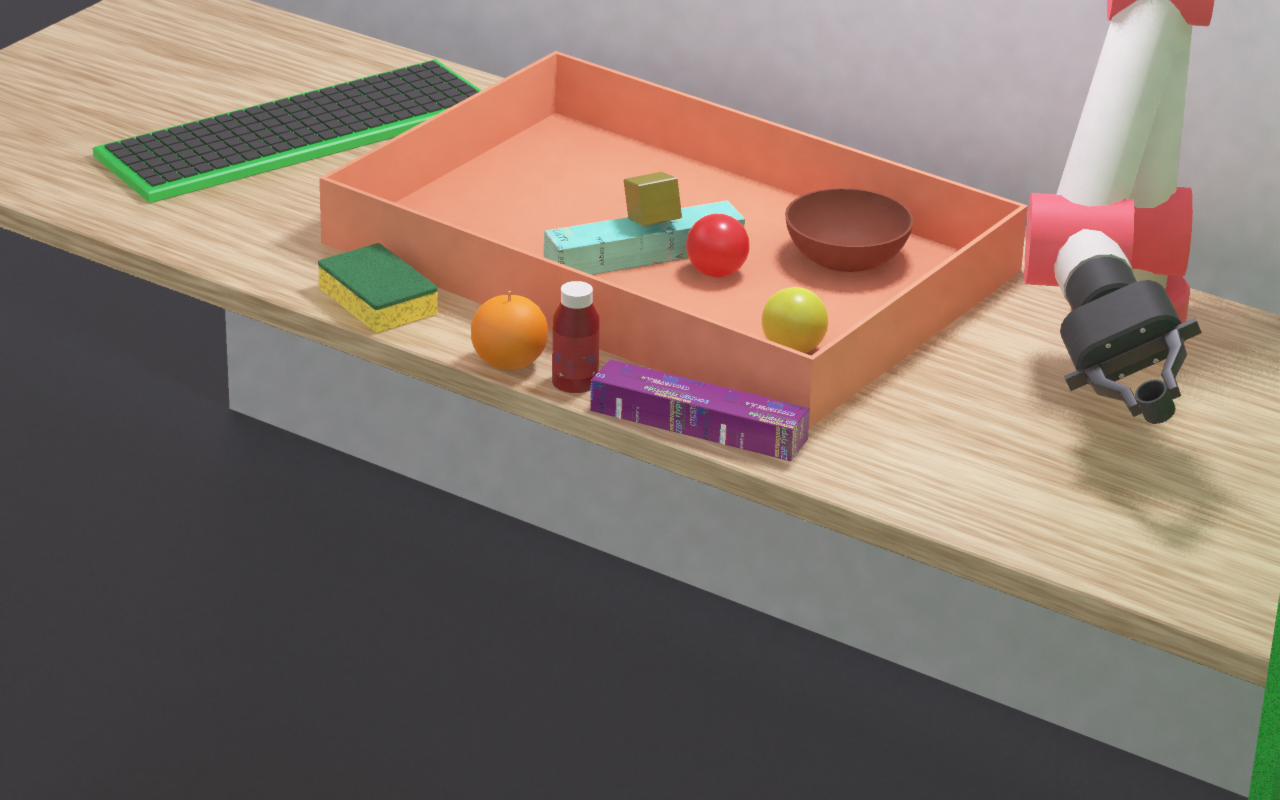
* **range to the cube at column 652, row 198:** 3.3 m
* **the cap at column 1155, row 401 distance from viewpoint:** 2.9 m
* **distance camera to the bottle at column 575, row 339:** 3.0 m
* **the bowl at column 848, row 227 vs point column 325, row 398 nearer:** the bowl at column 848, row 227
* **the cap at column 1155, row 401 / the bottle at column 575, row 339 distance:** 0.6 m
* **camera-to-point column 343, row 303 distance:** 3.2 m
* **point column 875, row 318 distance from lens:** 3.1 m
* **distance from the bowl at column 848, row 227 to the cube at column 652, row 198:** 0.2 m
